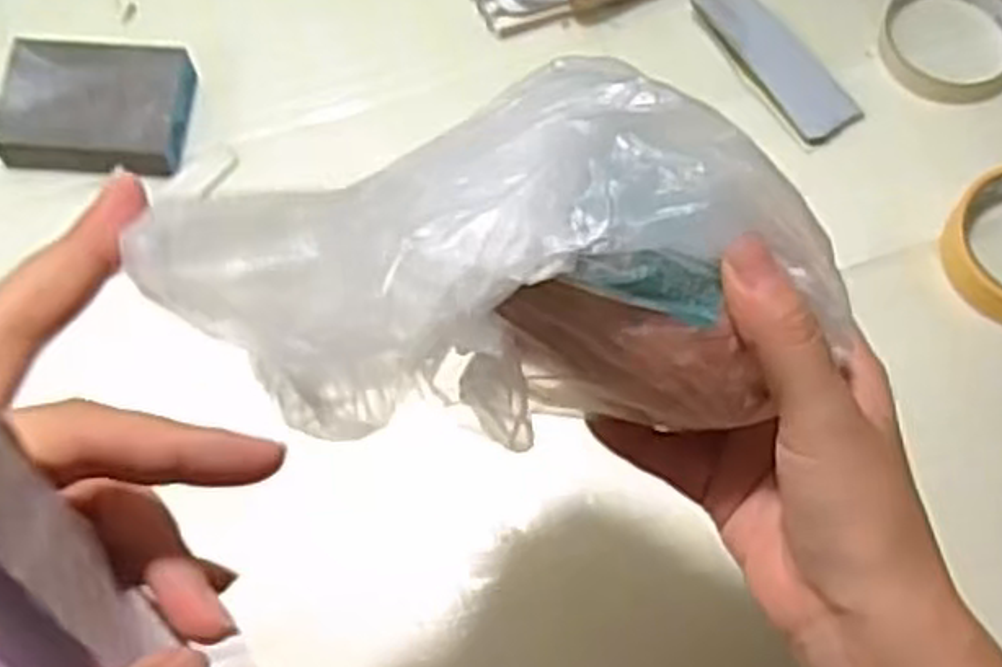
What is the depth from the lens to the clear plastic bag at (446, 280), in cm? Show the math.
Edge pixels: (125, 239), (855, 330)
Physical size across the line of sight: about 19.3 cm
Size in the image = sqrt((855 - 125)^2 + (330 - 239)^2) = 736 px
Focal length: about 1150 px
Depth = focal length * physical size / size in the image = 1150 * 19.3 / 736 = 30.2 cm
